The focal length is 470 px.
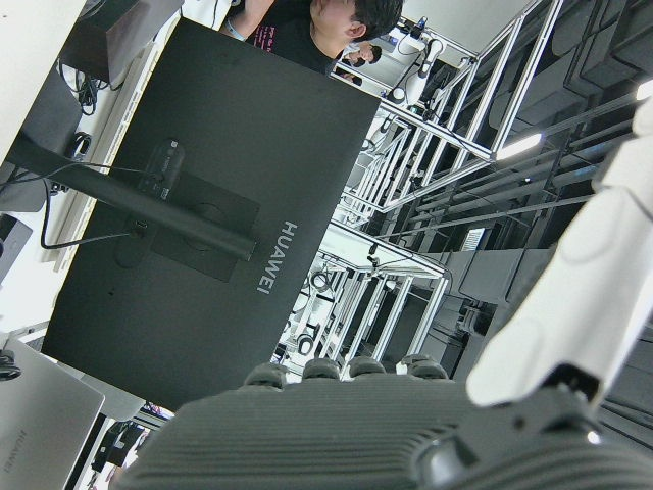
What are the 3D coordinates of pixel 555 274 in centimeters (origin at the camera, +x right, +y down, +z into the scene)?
(4.4, 0.5, 9.2)

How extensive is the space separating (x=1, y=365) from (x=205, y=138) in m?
0.423

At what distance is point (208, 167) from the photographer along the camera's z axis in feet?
2.178

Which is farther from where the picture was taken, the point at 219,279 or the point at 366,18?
the point at 366,18

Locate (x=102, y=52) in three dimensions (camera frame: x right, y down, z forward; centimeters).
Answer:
(-27.4, -23.9, 57.4)

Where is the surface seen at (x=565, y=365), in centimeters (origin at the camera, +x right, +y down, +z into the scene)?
(4.1, 2.0, 8.1)

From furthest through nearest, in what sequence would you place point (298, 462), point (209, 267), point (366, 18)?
point (366, 18), point (209, 267), point (298, 462)

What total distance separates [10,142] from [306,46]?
110.0cm

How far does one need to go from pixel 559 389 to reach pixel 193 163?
64.3 centimetres

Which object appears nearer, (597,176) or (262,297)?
(597,176)

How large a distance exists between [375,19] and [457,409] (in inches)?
51.97

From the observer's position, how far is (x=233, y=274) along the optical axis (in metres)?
0.660

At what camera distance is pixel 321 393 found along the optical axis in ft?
0.331

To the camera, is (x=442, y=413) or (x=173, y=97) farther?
(x=173, y=97)

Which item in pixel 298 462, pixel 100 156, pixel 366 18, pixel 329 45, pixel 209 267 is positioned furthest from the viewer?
pixel 329 45

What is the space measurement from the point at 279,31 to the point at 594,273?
4.850 feet

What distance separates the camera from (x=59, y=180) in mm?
562

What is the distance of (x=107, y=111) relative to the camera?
2.633ft

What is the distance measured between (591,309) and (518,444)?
0.090 feet

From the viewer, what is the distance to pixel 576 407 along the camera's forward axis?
0.077m

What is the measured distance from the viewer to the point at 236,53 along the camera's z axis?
0.670 metres

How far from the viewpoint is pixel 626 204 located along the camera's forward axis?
0.303 ft

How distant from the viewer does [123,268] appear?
66.3cm
